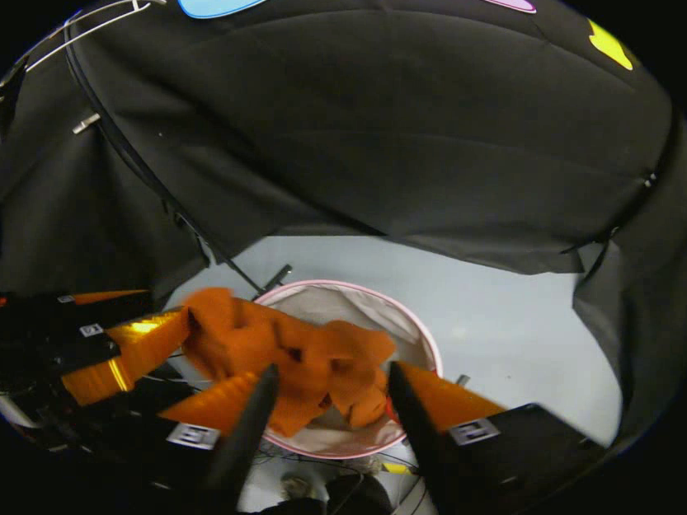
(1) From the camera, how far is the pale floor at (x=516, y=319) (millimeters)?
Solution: Around 883 mm.
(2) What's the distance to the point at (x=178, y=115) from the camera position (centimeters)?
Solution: It's about 55.9 cm away.
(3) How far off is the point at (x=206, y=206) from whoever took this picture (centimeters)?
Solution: Its depth is about 94.1 cm.
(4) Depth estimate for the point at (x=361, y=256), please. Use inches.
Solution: Depth: 40.0 in.
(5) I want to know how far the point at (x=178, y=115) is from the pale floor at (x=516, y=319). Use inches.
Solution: Roughly 57.0 in in a straight line.
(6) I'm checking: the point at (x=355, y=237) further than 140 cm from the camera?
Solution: No
